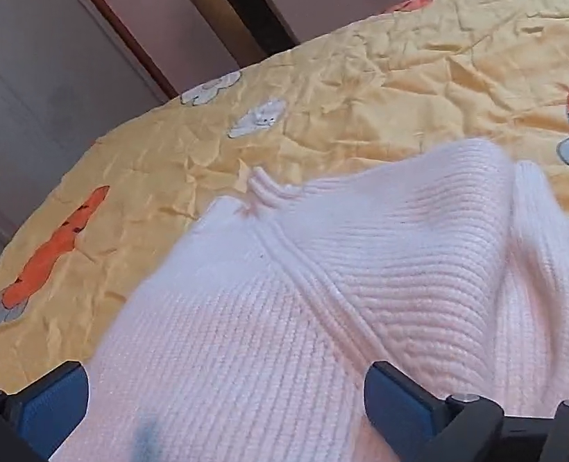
Compare the depth of point <422, 330> and point <157, 390>; which is closer to the camera?
=> point <422, 330>
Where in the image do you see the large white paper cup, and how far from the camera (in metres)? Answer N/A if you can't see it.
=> N/A
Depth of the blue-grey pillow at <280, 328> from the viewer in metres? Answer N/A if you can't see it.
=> N/A
Can you see whether point <140, 329> or point <10, 229> is farther from the camera?
=> point <10, 229>
Give a pixel on a pink garment, and its distance along the optical axis in metres. Answer N/A if you can't see it.
=> <379, 284>, 0.185 m
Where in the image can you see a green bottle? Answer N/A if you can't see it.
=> N/A
